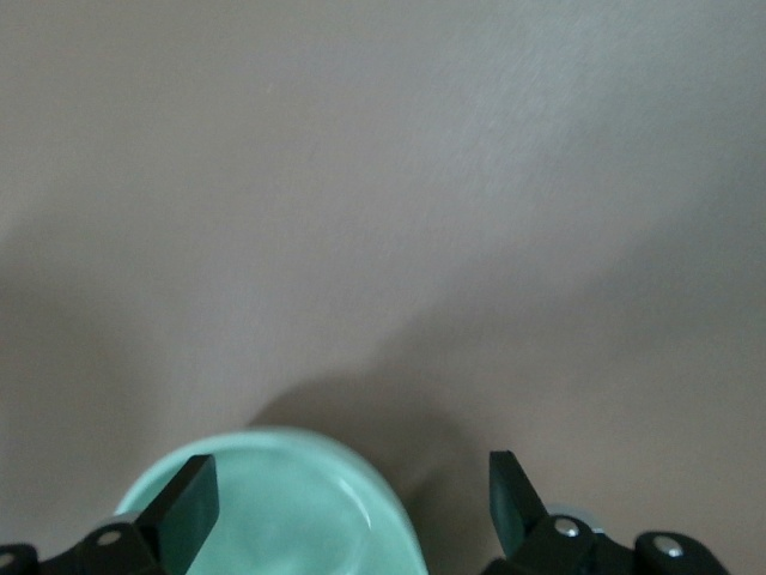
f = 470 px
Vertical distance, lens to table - 21.9 cm
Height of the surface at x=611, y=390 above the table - 0.0 cm
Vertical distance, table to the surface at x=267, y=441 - 2.0 cm
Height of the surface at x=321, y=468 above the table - 1.6 cm
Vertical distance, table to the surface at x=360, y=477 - 1.8 cm
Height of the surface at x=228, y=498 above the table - 2.2 cm
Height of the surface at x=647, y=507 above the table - 0.0 cm
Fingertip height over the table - 6.0 cm
